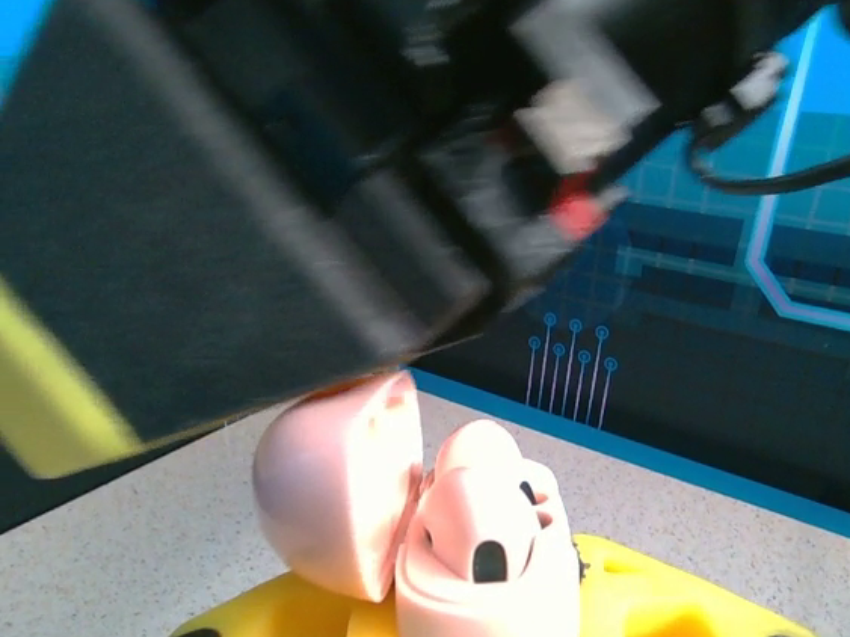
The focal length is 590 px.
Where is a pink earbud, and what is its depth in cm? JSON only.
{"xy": [486, 498], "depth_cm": 6.1}
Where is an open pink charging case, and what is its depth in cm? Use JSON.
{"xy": [491, 596], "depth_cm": 5.8}
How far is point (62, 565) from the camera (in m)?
0.50
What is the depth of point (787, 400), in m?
0.66
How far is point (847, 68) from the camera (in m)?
0.54
